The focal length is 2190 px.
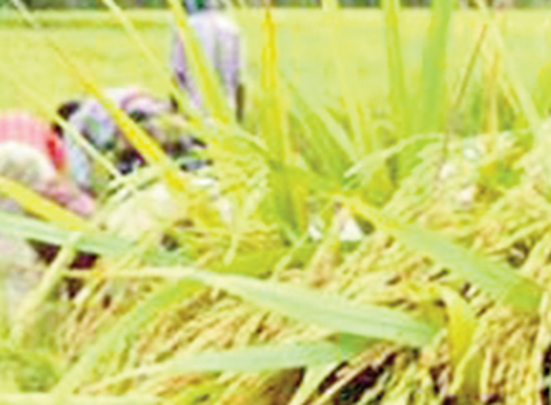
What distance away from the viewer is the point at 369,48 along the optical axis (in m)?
1.10

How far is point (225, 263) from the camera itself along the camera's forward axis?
921 millimetres

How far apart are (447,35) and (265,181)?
0.10 metres

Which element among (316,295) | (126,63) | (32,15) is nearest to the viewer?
(316,295)

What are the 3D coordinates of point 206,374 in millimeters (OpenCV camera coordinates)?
(-29, 71, 906)

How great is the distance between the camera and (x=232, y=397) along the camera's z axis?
2.91 feet

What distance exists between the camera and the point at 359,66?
1058mm

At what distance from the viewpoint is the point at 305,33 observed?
1.11m

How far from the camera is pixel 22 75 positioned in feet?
3.48

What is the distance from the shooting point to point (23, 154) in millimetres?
3777

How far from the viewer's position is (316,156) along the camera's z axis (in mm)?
966

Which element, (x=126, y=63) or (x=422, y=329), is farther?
(x=126, y=63)

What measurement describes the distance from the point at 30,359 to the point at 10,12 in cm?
244

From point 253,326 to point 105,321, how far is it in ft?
0.50

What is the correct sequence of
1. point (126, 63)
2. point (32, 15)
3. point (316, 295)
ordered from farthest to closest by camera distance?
point (126, 63) > point (32, 15) > point (316, 295)

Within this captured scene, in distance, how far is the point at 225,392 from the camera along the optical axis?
0.88 metres

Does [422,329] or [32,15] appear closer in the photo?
[422,329]

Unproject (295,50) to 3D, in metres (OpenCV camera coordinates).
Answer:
(0.01, -0.07, 1.04)

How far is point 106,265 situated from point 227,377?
8 cm

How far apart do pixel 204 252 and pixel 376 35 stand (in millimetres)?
150

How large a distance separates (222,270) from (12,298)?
3.16m

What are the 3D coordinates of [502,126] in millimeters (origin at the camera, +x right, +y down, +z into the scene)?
(114, -38, 1097)
